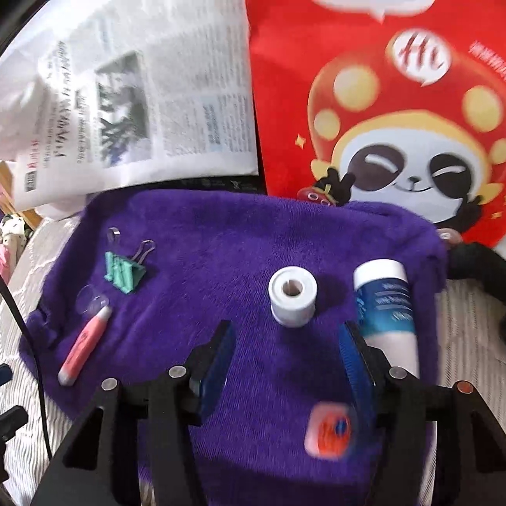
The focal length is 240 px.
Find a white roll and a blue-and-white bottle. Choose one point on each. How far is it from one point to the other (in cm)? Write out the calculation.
White roll: at (292, 298), depth ≈ 13.8 cm
Blue-and-white bottle: at (388, 308), depth ≈ 12.7 cm
Offset across the image ≈ 5.4 cm
Depth offset = 13.8 - 12.7 = 1.1 cm
Distance = √(offset across the image² + depth offset²) = √(5.4² + 1.1²) = 5.5 cm
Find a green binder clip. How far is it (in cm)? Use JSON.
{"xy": [123, 273], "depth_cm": 16.8}
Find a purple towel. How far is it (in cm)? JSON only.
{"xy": [213, 253], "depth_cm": 19.0}
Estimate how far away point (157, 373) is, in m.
0.140
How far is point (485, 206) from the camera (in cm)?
13.5
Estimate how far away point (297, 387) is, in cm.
13.6
